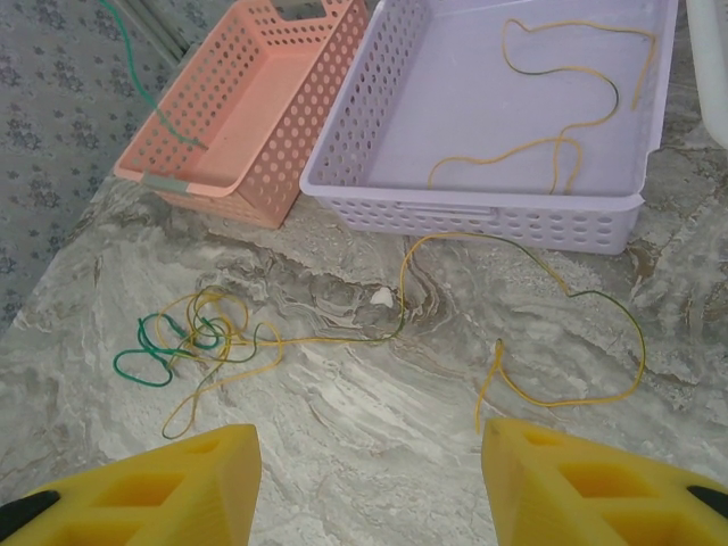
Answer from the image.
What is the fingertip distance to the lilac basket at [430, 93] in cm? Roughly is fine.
45 centimetres
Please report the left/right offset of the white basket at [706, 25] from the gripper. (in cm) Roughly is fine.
right 20 centimetres
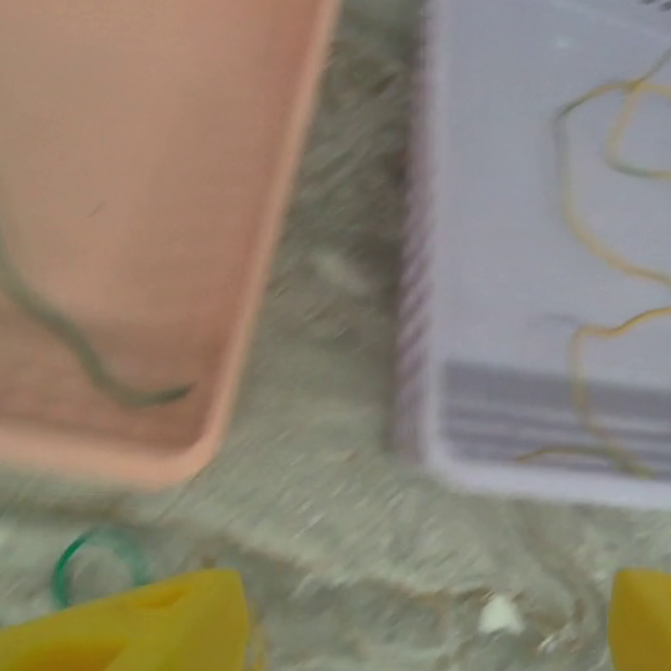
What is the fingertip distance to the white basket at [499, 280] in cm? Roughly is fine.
26 centimetres
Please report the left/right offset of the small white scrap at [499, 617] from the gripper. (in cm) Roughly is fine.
right 3 centimetres
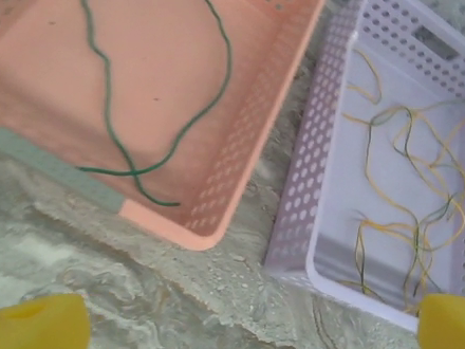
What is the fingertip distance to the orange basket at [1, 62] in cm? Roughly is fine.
31 centimetres
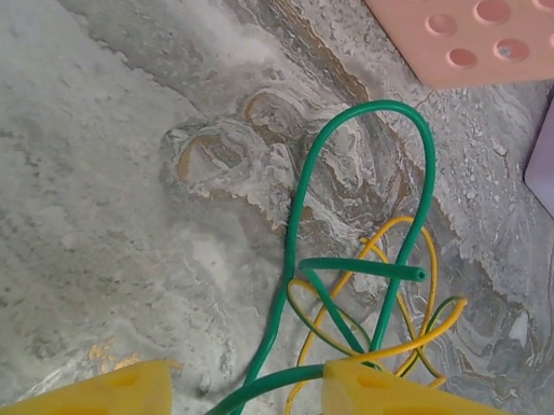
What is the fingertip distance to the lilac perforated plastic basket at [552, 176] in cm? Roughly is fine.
19 centimetres
